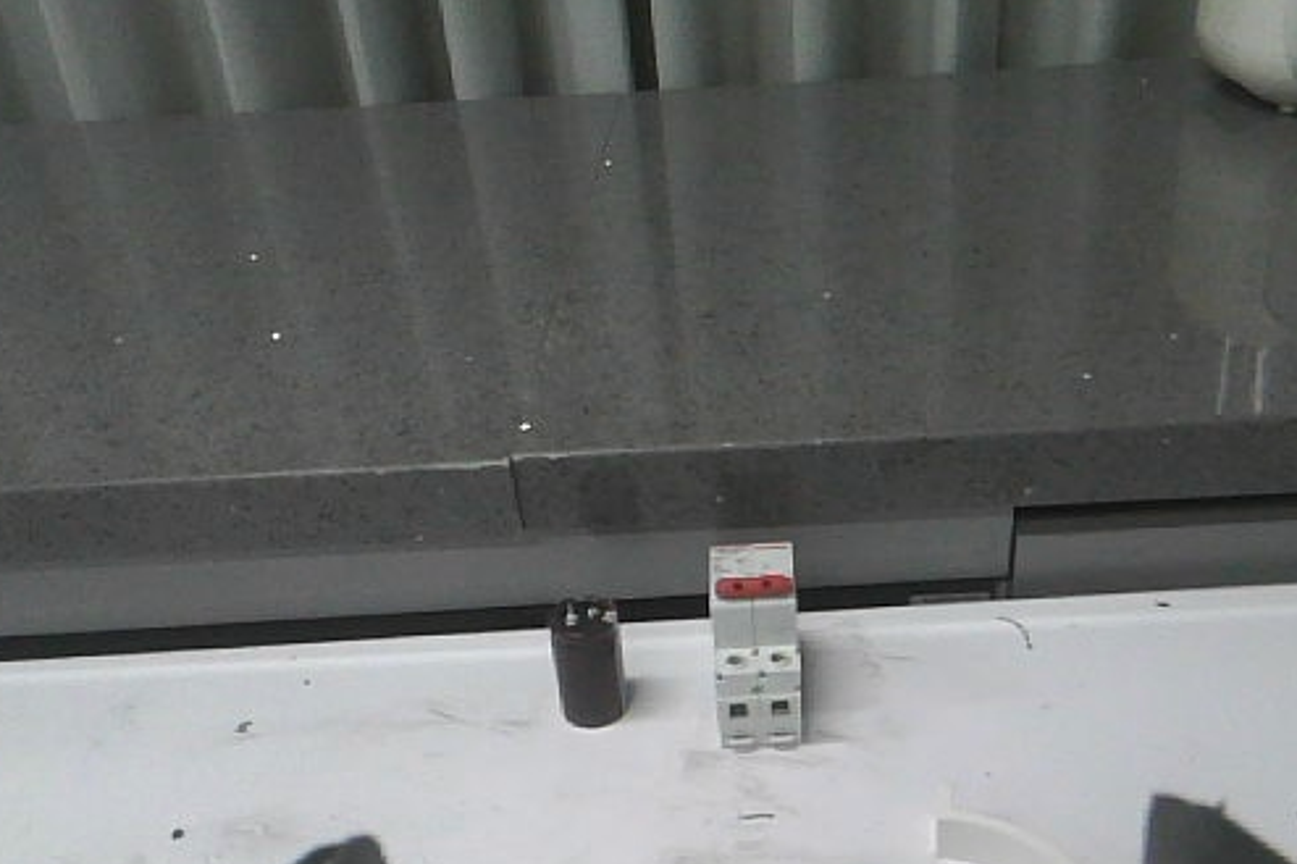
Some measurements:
* **physical length of the breaker:** 84 mm.
* **object width the breaker:** 33 mm.
* **the dark cylinder_width:** 27 mm.
* **measured depth of the dark cylinder:** 536 mm.
* **max dimension of the dark cylinder:** 57 mm.
* **camera depth of the breaker:** 517 mm.
